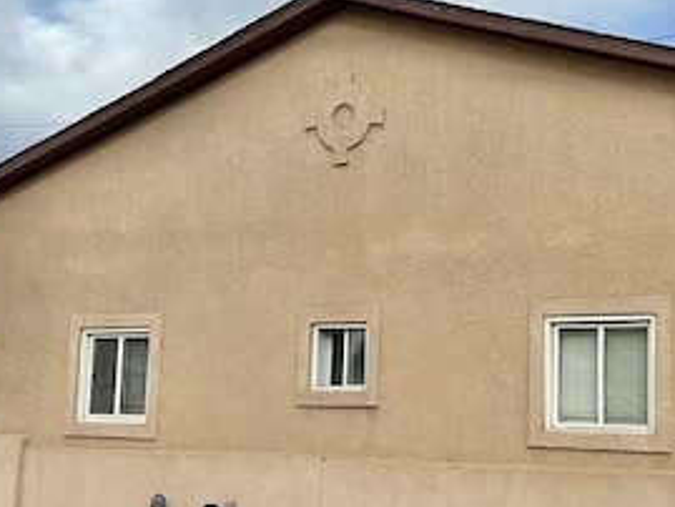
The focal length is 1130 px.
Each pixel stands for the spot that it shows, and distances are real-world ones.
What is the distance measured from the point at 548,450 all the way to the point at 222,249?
4.26 metres

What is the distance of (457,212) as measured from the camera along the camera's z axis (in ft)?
34.2

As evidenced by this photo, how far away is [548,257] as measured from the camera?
32.2 feet

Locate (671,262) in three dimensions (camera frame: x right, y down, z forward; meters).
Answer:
(2.79, 0.07, 9.19)

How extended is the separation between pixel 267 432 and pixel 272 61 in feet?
12.6

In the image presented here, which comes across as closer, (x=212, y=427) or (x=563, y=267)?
(x=563, y=267)

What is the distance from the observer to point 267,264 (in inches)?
460

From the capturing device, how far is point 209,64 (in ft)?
39.7

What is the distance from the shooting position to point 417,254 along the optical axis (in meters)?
10.6

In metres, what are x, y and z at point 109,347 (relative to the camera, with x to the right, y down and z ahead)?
(-2.51, 1.05, 12.94)

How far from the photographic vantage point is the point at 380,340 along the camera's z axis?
1074cm

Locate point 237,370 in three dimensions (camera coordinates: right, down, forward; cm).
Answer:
(-100, 119, 1169)

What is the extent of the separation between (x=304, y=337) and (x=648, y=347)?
354 cm

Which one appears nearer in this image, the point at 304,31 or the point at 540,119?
the point at 540,119

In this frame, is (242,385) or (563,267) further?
(242,385)

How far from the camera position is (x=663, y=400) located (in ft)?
29.7

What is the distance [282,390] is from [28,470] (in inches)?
135

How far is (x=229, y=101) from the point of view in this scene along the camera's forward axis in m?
12.2

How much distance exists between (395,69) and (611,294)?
127 inches

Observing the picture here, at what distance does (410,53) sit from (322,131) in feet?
3.94

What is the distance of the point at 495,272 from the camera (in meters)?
10.1
